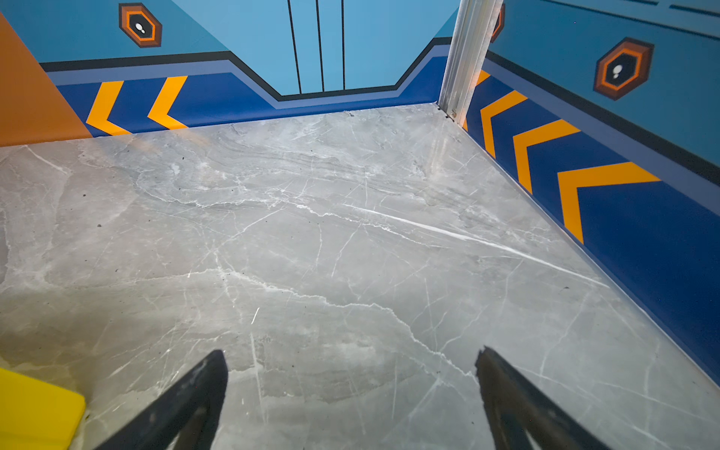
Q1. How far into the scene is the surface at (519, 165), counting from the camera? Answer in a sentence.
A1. The distance between the lens and the surface at (519, 165) is 35.9 centimeters.

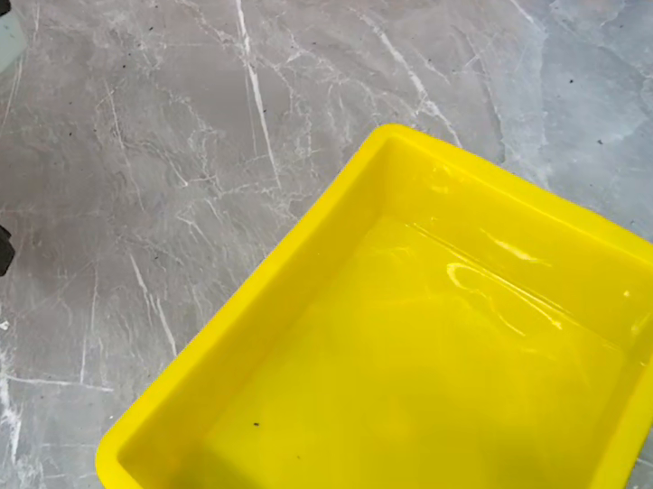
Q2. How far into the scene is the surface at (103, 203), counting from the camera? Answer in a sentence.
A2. The distance between the lens and the surface at (103, 203) is 43.4 centimeters.

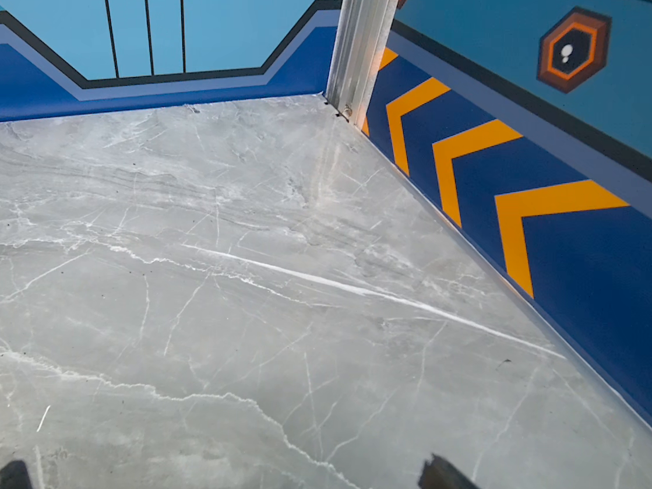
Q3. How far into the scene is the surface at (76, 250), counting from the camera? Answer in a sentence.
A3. The distance between the lens and the surface at (76, 250) is 22.8 centimeters.

